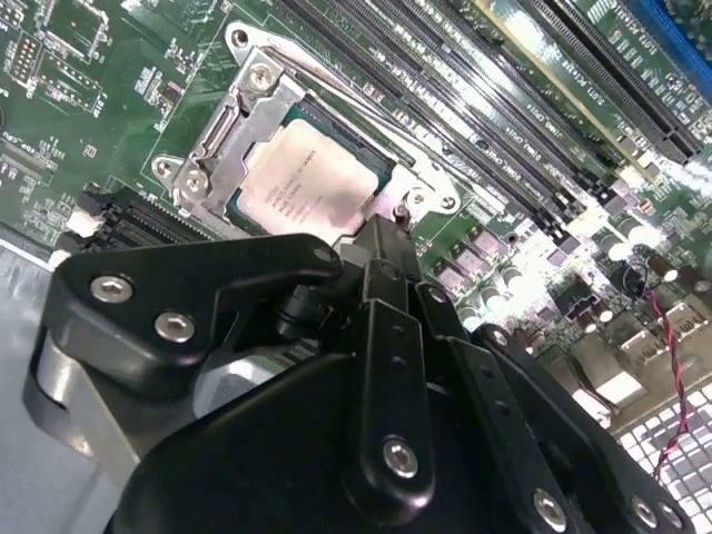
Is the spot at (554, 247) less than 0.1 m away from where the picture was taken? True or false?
False.
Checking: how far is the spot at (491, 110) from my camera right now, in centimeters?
~15.5 cm.
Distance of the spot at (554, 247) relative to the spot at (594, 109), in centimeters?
~5.6 cm.
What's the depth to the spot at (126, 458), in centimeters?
~6.2 cm.
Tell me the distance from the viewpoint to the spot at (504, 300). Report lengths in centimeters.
~19.4 cm.
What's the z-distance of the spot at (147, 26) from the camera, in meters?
~0.144 m.
